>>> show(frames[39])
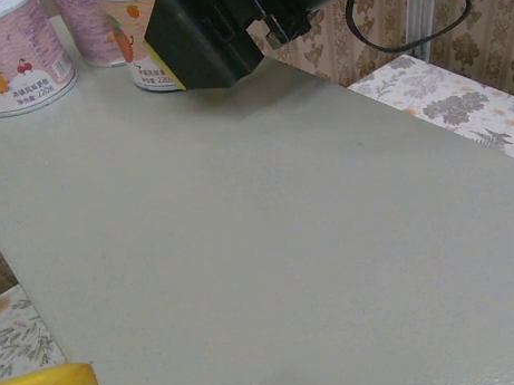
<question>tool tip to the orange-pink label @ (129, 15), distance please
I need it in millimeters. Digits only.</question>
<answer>248</answer>
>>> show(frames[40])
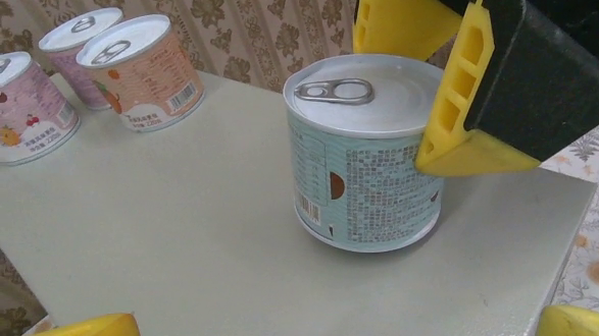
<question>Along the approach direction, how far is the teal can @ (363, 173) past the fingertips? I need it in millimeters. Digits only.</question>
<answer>70</answer>
